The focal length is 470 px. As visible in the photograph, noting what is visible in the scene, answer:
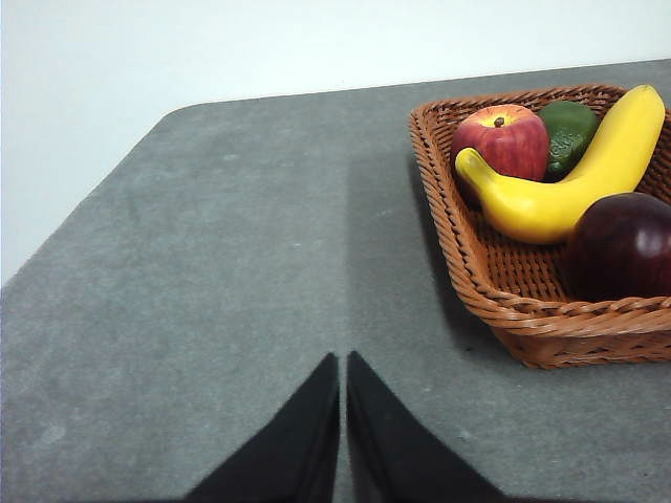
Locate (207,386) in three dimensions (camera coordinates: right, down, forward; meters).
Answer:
(-0.076, 0.075, 0.266)

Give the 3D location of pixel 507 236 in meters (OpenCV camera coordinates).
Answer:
(0.107, -0.010, 0.309)

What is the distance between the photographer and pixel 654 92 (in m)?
0.36

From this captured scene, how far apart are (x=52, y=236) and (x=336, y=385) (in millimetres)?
408

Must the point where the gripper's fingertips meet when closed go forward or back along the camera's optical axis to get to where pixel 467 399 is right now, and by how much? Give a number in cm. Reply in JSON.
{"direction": "forward", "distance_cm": 12.0}

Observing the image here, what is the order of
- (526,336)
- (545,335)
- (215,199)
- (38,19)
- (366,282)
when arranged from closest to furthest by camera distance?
(545,335) → (526,336) → (366,282) → (215,199) → (38,19)

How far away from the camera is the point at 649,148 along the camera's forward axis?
326 mm

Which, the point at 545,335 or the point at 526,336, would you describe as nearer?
the point at 545,335

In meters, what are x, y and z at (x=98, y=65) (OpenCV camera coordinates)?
(-0.347, -0.264, 0.677)

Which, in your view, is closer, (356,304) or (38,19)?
(356,304)

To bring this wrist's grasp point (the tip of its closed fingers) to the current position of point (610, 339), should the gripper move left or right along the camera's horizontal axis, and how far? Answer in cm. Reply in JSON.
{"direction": "right", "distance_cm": 12.4}

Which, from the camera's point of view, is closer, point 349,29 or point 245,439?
point 245,439

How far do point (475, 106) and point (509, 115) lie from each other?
0.08m

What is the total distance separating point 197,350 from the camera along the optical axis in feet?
0.95

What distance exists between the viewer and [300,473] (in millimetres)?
73

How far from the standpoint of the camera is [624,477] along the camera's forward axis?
8.02 inches

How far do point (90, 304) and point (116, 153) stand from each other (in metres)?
0.48

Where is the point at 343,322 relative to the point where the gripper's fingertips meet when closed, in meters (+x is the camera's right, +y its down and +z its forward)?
(-0.001, 0.014, 0.175)

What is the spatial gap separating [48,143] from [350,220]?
1.916 feet

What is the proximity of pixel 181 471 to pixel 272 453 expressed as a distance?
0.579ft

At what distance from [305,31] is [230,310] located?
48.2 centimetres

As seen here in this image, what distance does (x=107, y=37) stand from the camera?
2.157 ft

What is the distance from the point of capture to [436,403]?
0.795ft

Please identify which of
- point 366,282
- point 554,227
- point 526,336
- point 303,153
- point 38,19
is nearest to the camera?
point 526,336

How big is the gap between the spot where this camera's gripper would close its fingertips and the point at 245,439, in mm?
139

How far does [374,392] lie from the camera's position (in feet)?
0.32

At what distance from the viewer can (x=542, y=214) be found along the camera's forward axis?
29.2cm
